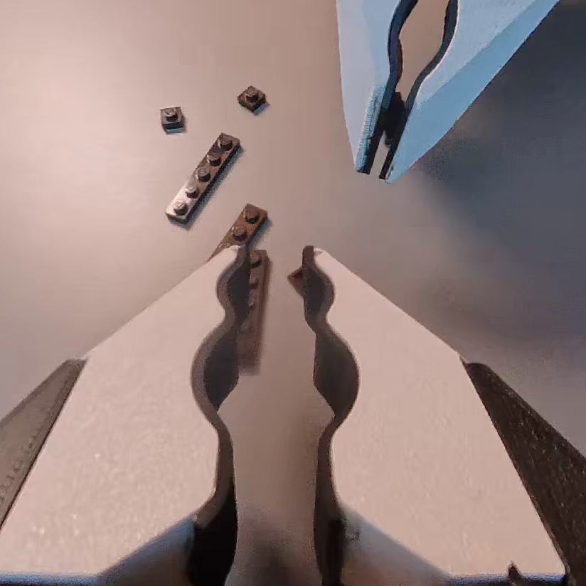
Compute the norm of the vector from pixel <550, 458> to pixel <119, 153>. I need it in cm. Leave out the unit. 18.7
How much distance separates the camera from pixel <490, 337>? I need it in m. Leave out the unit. 0.177
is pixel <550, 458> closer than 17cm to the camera Yes.
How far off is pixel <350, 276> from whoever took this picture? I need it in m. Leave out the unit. 0.119
